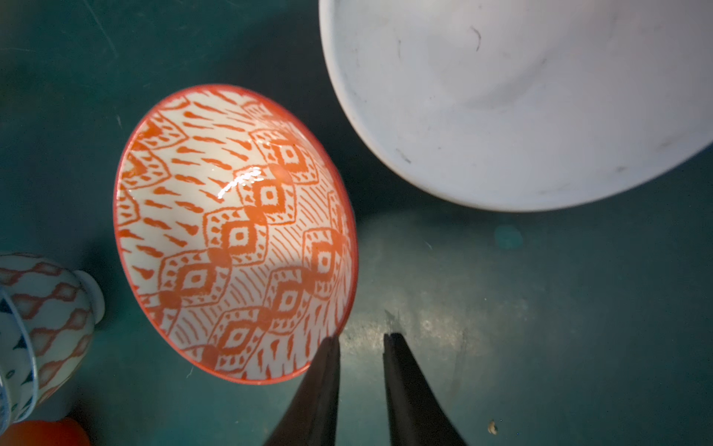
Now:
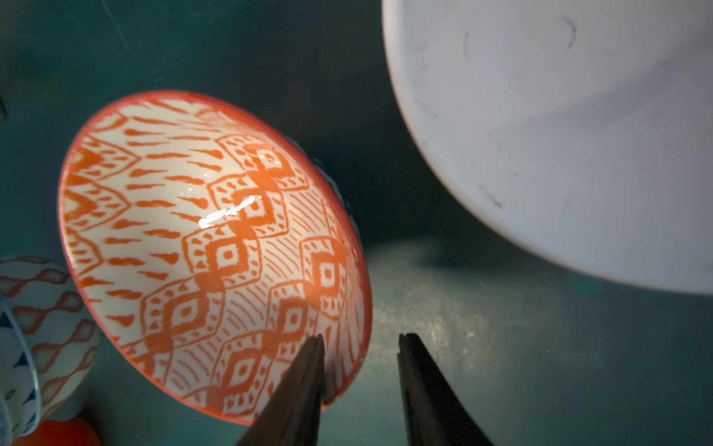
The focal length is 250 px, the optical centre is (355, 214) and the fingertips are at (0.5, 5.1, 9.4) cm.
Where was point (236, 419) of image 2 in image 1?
[226, 375]
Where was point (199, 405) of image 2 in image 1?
[195, 359]
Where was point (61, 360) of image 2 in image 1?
[57, 345]
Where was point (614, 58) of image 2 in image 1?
[510, 57]
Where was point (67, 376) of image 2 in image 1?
[62, 361]
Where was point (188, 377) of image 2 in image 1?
[189, 333]
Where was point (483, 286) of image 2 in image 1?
[431, 249]
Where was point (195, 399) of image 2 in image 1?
[192, 353]
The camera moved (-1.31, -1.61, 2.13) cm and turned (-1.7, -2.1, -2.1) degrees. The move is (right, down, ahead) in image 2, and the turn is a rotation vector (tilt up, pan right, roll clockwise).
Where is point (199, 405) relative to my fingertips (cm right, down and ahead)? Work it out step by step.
Same point in image 1: (195, 359)
Lens distortion: small
Without the rotation = (195, 359) rotated by (1.7, 2.1, 2.1) degrees = (205, 341)
Disparity in y = 341 - 405 = -64 px
Pixels from centre = 341 - 214 = 127 px
Depth = (focal length · move down - pixels from centre · move ahead) / disparity = (250 · (-1.61) - 127 · 2.13) / (-64) = (-402.5 - 270.51) / (-64) = -673.01 / (-64) = 10.5 cm
Right of the camera ≈ -6.6 cm
Down from the camera ≈ 7.5 cm
From the fingertips = (right, down, depth) - fingertips = (-6.6, 7.5, 10.5) - (0.5, 5.1, 9.4) = (-7.1, 2.4, 1.1) cm
Would closing now pinch that exact spot? no
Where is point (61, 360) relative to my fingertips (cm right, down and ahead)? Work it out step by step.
Same point in image 1: (57, 345)
Lens distortion: small
Without the rotation = (57, 345) rotated by (1.7, 2.1, 2.1) degrees = (78, 320)
Disparity in y = 320 - 360 = -40 px
Pixels from centre = 320 - 214 = 106 px
Depth = (focal length · move down - pixels from centre · move ahead) / disparity = (250 · (-1.61) - 106 · 2.13) / (-40) = (-402.5 - 225.78) / (-40) = -628.28 / (-40) = 15.7 cm
Right of the camera ≈ -18.5 cm
Down from the camera ≈ 8.6 cm
From the fingertips = (right, down, depth) - fingertips = (-18.5, 8.6, 15.7) - (0.5, 5.1, 9.4) = (-19.0, 3.5, 6.3) cm
Would closing now pinch that exact spot? no
